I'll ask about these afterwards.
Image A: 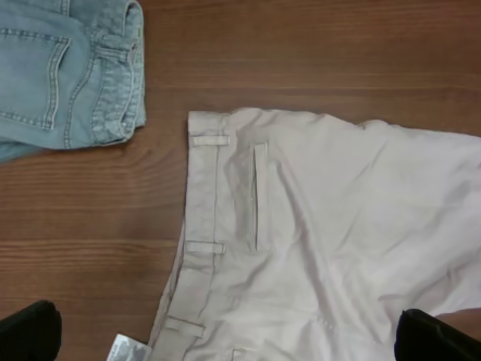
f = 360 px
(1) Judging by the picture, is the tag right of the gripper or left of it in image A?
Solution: Left.
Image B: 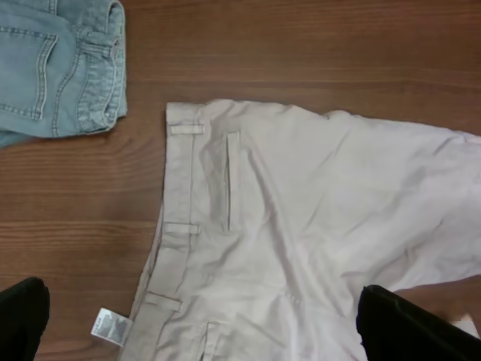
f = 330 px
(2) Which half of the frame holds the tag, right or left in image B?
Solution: Left.
